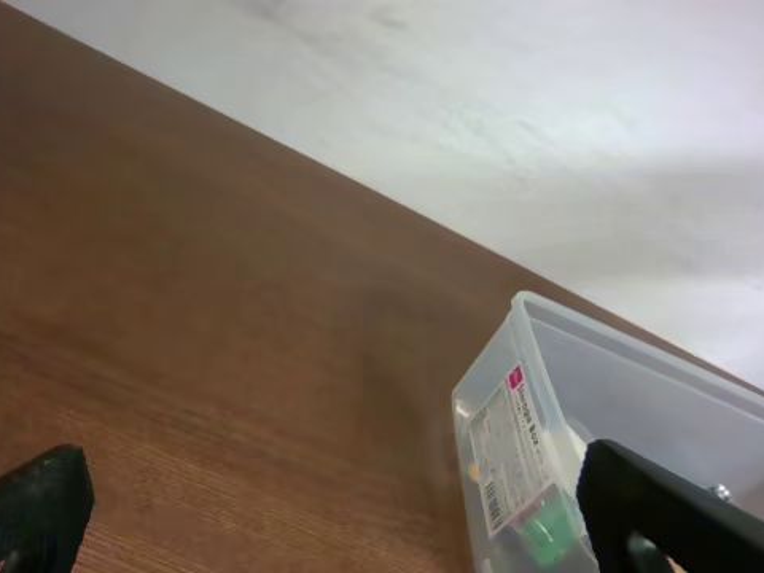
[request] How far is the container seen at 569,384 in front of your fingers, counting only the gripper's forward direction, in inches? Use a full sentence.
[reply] The approach depth from the fingertips to the container seen at 569,384 is about 9.7 in.
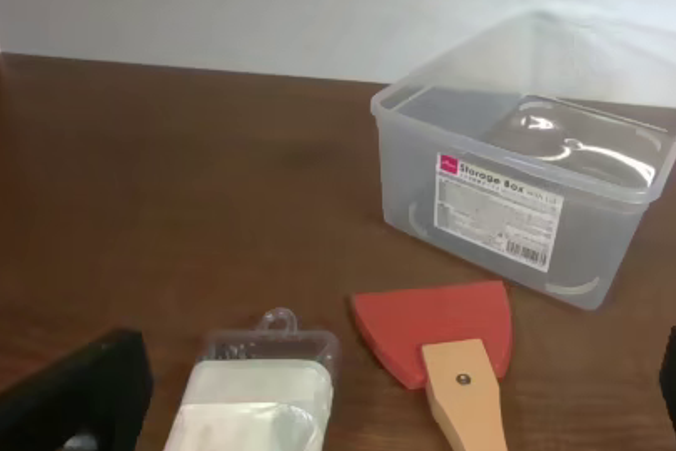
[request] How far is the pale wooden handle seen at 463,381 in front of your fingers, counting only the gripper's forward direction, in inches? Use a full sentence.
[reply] The approach depth from the fingertips to the pale wooden handle seen at 463,381 is about 5.0 in.
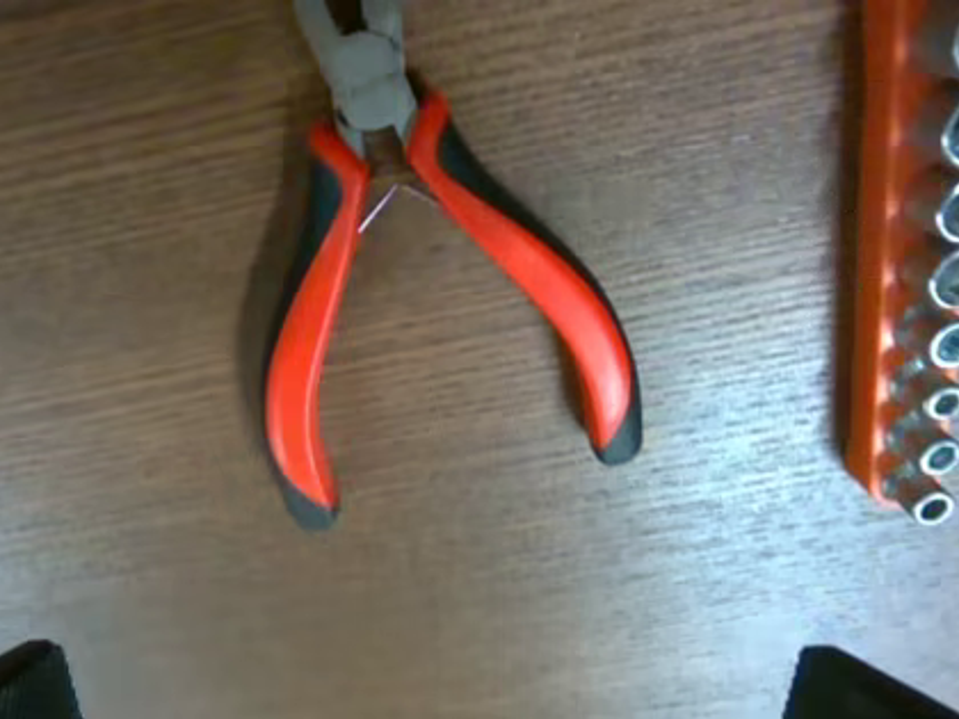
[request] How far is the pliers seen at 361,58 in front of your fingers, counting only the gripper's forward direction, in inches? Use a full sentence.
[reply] The approach depth from the fingertips to the pliers seen at 361,58 is about 2.4 in.
